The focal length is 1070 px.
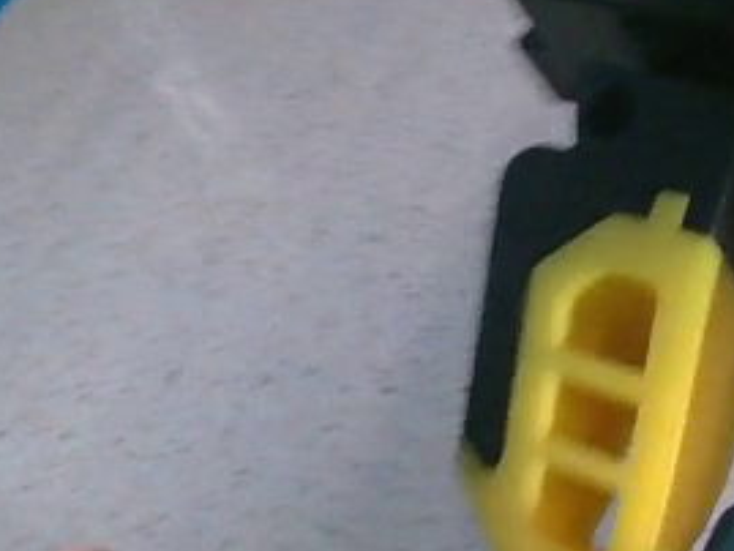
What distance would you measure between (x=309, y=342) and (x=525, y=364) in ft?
1.062

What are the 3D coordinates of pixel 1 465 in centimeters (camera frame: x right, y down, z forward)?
(-14.4, 7.7, 44.9)

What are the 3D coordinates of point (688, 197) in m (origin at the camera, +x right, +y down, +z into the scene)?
(0.034, -0.008, 0.109)

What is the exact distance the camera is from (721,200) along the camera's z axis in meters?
0.108

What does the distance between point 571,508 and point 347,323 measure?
318 millimetres

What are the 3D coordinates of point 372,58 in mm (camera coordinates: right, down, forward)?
(5, -112, 574)

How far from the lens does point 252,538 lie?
1.241ft

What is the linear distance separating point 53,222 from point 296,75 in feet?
0.472

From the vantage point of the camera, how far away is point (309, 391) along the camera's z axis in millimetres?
420

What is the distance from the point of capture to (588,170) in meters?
0.115

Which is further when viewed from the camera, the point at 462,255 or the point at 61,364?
the point at 61,364

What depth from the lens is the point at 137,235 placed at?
1.737ft

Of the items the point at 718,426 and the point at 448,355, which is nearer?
the point at 718,426

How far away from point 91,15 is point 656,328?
0.653 meters

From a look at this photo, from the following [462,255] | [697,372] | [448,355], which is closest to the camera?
[697,372]

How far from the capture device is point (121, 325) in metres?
0.485

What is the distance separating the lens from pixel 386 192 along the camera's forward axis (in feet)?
1.612

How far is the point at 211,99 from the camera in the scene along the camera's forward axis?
0.595 meters

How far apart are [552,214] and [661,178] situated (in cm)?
1.3

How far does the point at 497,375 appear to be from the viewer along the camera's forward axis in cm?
12.1

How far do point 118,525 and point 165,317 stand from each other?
0.346ft

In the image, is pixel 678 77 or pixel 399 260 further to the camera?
pixel 399 260

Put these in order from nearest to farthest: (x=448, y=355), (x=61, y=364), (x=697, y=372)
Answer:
(x=697, y=372) → (x=448, y=355) → (x=61, y=364)
